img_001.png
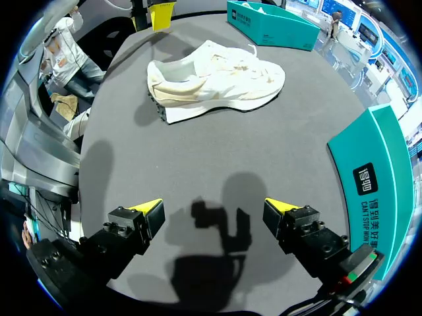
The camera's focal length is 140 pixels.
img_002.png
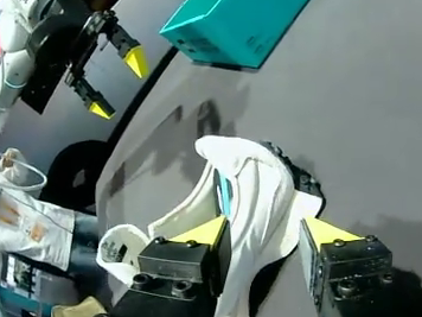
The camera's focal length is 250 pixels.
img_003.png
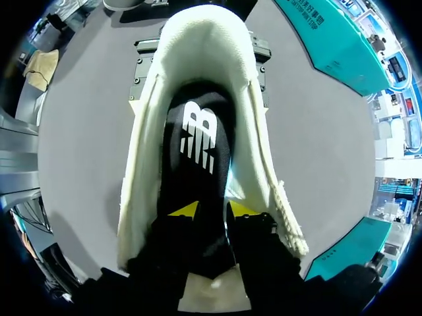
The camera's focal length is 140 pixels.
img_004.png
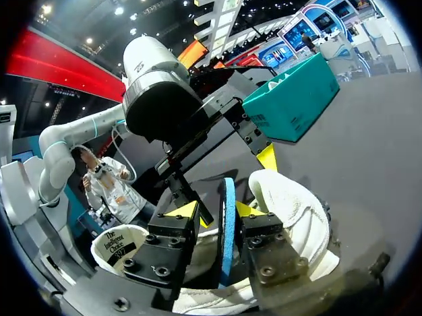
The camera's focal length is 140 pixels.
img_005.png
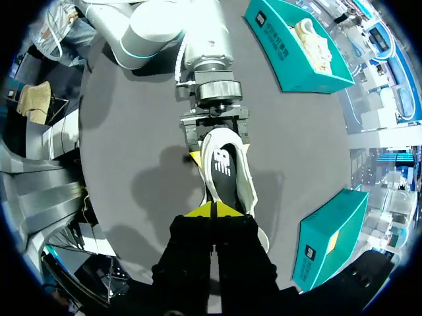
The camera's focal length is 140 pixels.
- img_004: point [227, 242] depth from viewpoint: 7.6 centimeters.
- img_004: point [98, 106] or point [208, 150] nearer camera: Point [208, 150].
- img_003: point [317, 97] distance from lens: 18.8 centimeters.
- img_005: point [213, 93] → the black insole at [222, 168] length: 15.2 centimeters.
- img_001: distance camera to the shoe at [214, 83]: 20.8 centimeters.
